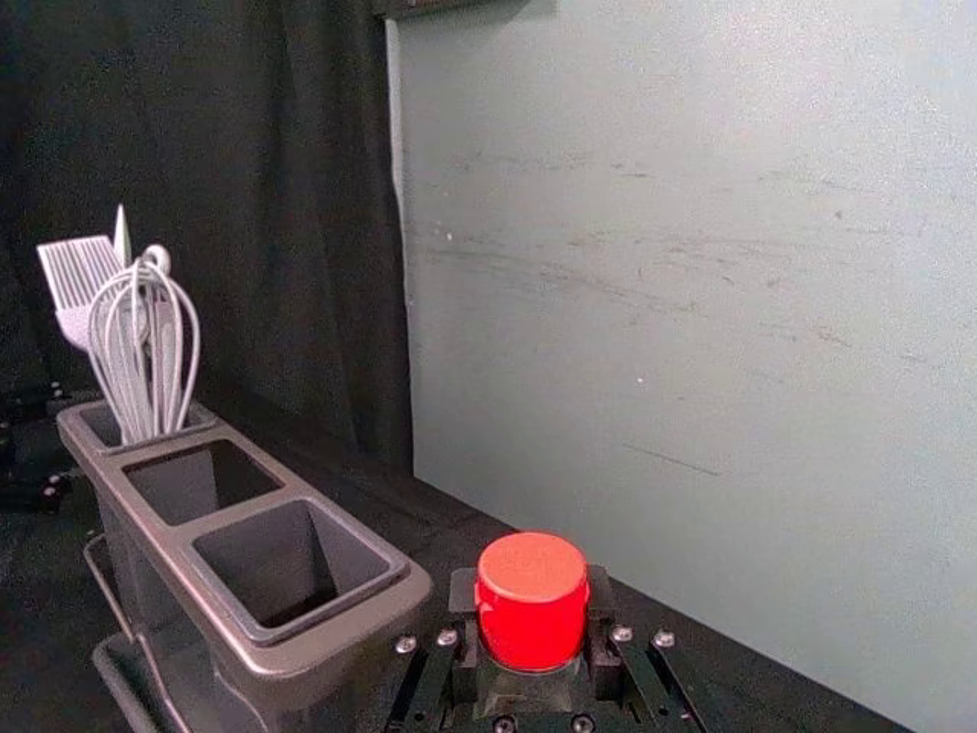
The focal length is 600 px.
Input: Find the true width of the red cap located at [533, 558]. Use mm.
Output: 25
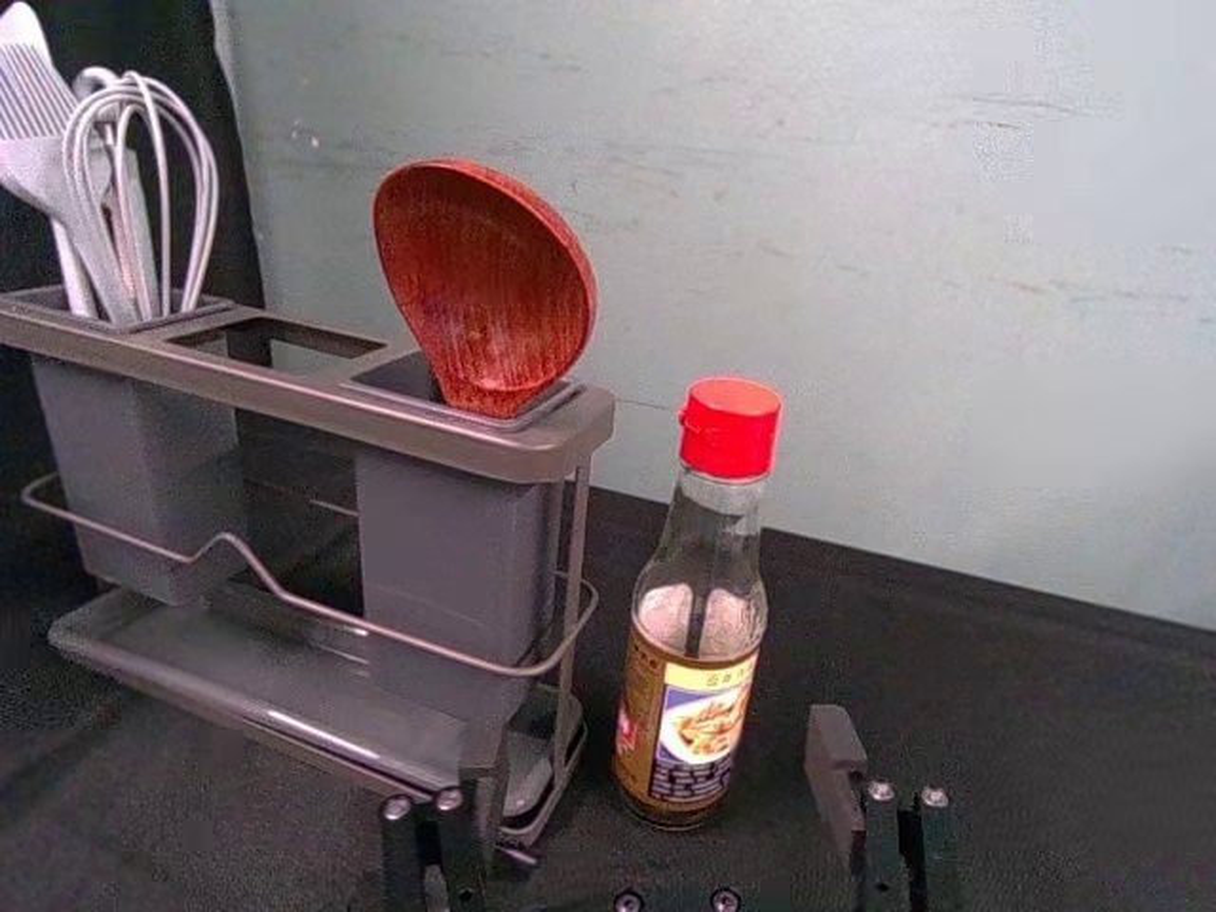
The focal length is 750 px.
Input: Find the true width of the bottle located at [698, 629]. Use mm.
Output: 45
